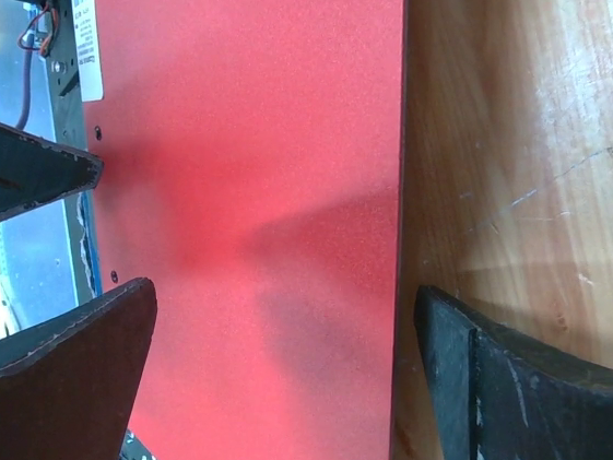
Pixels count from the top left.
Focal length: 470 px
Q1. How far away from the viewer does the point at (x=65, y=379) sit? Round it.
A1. 0.09 m.

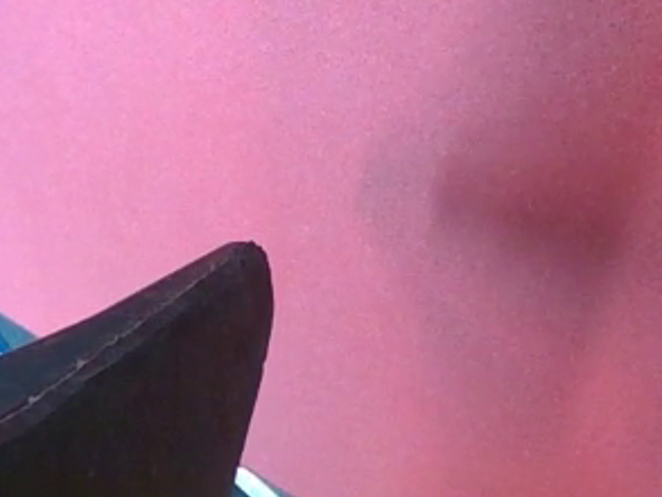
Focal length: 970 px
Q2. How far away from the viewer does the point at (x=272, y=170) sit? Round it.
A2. 0.19 m.

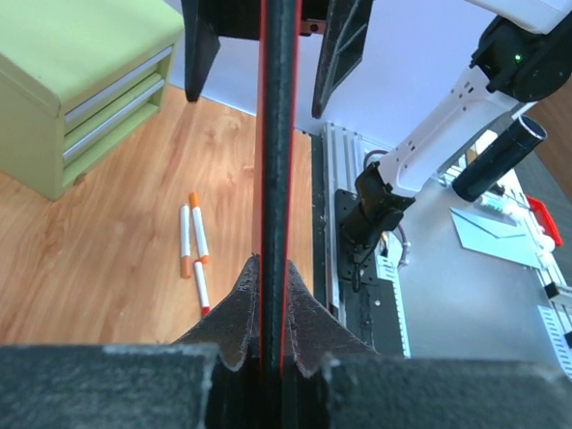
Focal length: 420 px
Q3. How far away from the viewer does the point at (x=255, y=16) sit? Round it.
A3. 0.29 m.

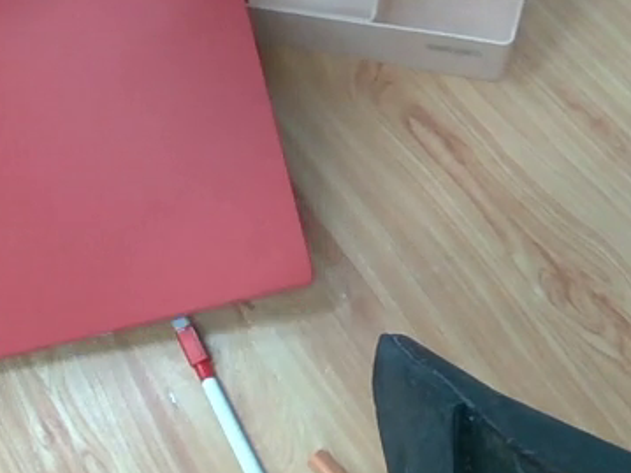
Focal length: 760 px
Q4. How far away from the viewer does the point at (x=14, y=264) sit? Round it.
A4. 0.44 m.

